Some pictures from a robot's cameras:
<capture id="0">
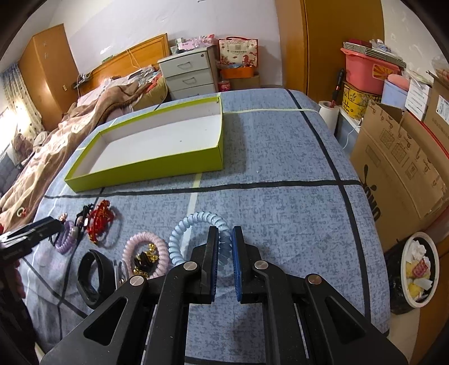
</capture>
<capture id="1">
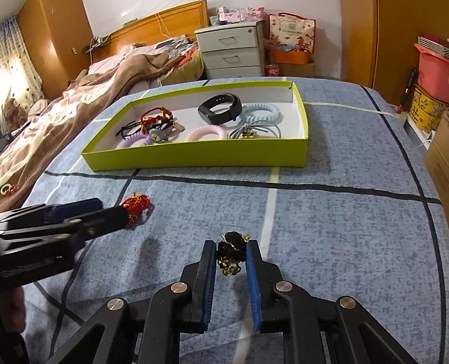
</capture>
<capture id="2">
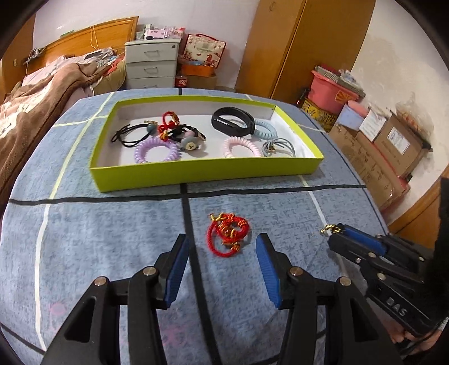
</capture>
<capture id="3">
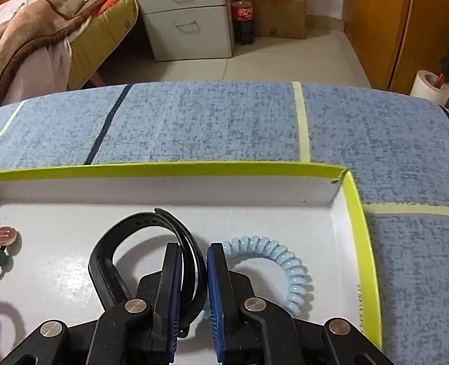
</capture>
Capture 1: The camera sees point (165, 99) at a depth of 12.7 inches.
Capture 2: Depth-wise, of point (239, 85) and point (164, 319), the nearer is point (164, 319).
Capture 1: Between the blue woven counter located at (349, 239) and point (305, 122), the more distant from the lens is point (305, 122).
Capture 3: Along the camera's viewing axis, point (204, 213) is 6.2 inches out.
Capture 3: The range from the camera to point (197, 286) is 4.2 inches.
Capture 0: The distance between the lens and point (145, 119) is 11.4 inches.
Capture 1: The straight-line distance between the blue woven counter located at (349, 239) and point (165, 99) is 12.8 inches.
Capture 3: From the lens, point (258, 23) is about 48.6 inches away.
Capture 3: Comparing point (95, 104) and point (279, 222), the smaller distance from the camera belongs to point (279, 222).
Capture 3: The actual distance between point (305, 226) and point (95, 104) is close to 8.4 inches.
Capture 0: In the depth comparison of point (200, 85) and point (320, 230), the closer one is point (320, 230).
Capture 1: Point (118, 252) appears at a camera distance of 6.2 inches.
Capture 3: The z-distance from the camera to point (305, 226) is 5.8 inches.
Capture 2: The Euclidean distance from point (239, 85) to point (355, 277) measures 69.2 inches.
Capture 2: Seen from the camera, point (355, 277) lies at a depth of 5.5 inches.
